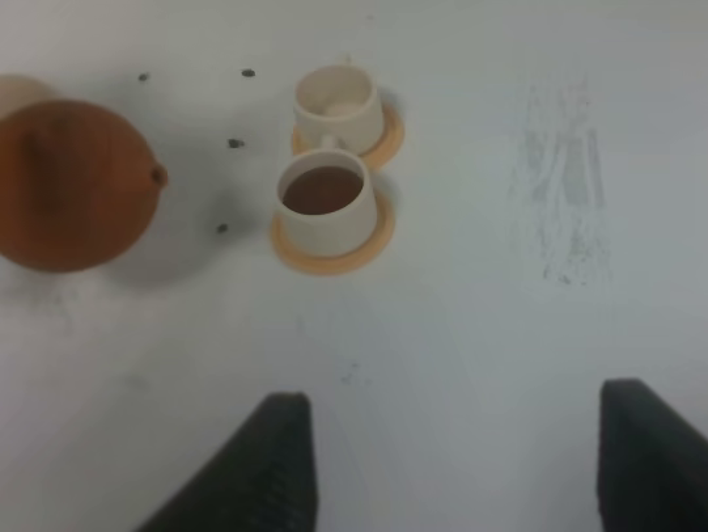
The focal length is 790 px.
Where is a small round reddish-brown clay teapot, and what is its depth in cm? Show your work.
Location: (83, 178)
Opposite edges: (83, 102), (83, 267)
Apparent span = 267 - 102 = 165 px
Actual span ≈ 7.5 cm
Distance from the camera = focal length * actual span / apparent span = 790 * 7.5 / 165 = 35.9 cm
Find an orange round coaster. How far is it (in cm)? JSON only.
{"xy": [327, 266], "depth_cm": 44.8}
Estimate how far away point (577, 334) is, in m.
0.408
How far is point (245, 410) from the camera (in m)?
0.398
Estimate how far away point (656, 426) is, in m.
0.099
